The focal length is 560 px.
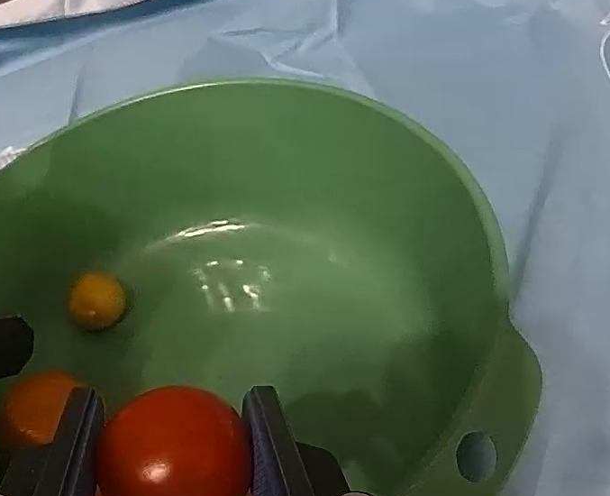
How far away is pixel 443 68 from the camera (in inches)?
15.70

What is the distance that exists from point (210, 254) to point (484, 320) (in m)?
0.146

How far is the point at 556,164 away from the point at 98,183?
25.9 centimetres

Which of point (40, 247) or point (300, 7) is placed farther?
point (300, 7)

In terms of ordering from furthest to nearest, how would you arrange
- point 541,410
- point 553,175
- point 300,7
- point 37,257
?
1. point 300,7
2. point 553,175
3. point 37,257
4. point 541,410

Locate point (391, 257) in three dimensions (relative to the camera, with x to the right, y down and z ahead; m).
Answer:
(0.036, 0.004, 0.225)

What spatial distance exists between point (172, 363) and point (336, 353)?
6.9 cm

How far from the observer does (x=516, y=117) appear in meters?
0.348

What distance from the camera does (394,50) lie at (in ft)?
1.360

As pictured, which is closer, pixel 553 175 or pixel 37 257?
pixel 37 257

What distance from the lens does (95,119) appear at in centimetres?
22.7

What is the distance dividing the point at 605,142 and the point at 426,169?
21.1cm

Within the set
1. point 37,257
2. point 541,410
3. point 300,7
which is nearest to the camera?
point 541,410

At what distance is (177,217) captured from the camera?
10.19 inches

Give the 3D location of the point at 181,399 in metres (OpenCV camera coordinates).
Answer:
(-0.024, 0.030, 0.104)

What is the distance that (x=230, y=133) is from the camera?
9.47 inches

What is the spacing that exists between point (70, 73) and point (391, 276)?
0.358 meters

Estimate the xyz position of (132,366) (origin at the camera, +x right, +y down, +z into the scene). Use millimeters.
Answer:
(-72, 51, 225)

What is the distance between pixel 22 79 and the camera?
1.507 ft

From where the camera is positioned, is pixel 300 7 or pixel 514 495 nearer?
pixel 514 495

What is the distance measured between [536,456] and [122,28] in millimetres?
503

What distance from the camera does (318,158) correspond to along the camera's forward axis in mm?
233

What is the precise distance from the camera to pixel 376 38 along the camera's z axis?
426 mm
